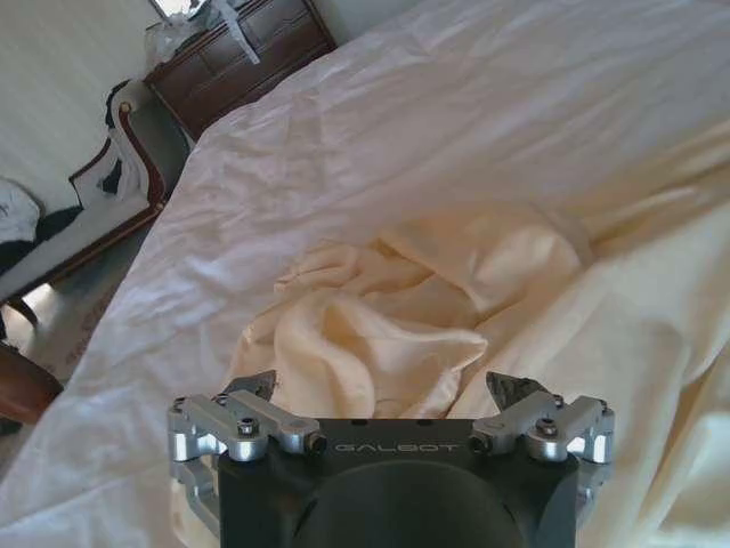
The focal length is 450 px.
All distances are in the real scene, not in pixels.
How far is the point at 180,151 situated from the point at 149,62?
64.1 centimetres

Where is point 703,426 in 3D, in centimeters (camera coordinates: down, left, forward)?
(7.8, -18.0, 23.2)

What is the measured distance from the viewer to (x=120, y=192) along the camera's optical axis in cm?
318.9

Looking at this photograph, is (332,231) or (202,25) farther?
(202,25)

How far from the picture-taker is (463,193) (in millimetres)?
505

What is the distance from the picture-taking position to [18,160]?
3502 millimetres

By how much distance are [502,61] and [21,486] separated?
2.854 feet

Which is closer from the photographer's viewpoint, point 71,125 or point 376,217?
point 376,217

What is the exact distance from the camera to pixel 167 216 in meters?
1.080

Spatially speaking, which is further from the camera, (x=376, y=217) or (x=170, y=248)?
(x=170, y=248)

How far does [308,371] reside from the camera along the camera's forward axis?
267mm

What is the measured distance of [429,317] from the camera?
33.1 centimetres

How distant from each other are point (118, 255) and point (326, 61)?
2.937 meters

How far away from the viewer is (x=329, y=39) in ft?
9.189

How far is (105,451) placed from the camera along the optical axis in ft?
1.618

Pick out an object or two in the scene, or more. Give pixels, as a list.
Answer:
- crumpled clothes (388, 314)

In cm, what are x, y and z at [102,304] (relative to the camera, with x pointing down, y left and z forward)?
(17.5, 171.0, 293.8)

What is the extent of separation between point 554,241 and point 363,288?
0.545 feet
